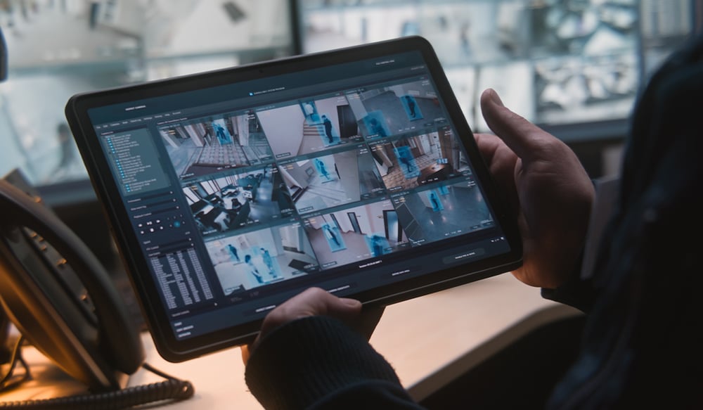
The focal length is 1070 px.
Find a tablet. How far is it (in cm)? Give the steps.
Position in the image: (290, 188)
Edges: (100, 198), (487, 177)
Span in pixels = √((487 - 100)² + (198 - 177)²) = 388 px
Physical span ≈ 26.5 cm
Depth = focal length × physical span / span in pixels = 1070 × 26.5 / 388 = 73.1 cm
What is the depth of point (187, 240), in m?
0.704
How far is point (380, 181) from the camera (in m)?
0.754
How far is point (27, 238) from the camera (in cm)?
80.6
